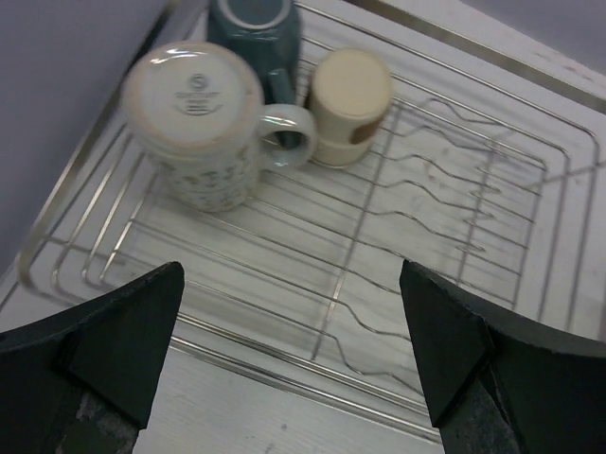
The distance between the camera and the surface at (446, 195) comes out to 39.5 cm.
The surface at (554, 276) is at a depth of 39.0 cm.
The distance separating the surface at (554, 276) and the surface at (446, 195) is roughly 14.4 cm.
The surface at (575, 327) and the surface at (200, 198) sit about 39.5 cm from each other.
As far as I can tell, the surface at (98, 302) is 9.9 cm from the camera.
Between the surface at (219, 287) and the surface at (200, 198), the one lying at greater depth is the surface at (219, 287).
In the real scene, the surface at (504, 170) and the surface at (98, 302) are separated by 42.6 cm, point to point.
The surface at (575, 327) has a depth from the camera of 38.0 cm.
